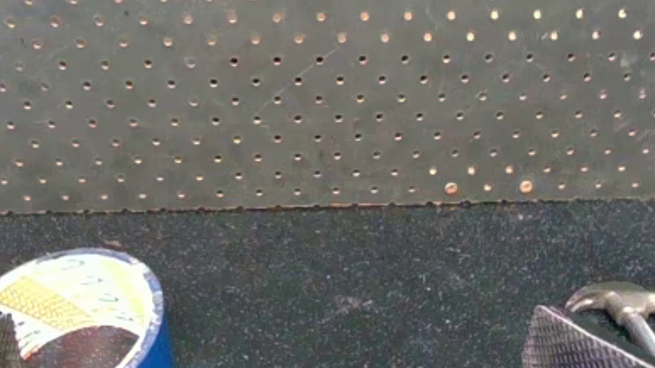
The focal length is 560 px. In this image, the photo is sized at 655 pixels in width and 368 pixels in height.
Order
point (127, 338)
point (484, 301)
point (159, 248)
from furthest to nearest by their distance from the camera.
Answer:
point (159, 248) > point (484, 301) > point (127, 338)

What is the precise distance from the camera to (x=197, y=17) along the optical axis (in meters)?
0.31

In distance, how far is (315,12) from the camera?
31.7 centimetres

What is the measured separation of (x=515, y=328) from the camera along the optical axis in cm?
30.4

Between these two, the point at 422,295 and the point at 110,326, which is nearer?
the point at 110,326

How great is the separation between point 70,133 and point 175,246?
0.10 meters

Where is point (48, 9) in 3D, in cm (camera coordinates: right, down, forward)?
(-16.1, -10.1, 29.9)

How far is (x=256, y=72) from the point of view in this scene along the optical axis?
33.1 cm

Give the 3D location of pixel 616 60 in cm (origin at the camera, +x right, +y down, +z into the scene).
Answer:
(17.6, -7.6, 35.2)

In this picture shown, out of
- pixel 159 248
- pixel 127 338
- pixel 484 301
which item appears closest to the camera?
pixel 127 338

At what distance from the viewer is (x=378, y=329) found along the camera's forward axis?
29.7 cm

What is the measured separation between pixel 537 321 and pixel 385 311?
212 mm

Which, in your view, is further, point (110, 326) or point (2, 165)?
point (2, 165)

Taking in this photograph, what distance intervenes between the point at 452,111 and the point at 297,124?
0.10m

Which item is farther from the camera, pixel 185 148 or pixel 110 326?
pixel 185 148

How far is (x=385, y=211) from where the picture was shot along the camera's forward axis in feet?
1.25

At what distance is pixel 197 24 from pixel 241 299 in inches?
6.26

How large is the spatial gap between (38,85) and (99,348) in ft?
0.53

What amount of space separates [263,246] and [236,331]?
67 millimetres

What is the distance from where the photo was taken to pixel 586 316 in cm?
31.5

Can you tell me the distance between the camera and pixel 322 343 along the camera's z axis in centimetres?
28.7

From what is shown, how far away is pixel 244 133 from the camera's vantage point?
13.73 inches

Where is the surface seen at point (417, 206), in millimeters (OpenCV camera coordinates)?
(60, 14, 386)
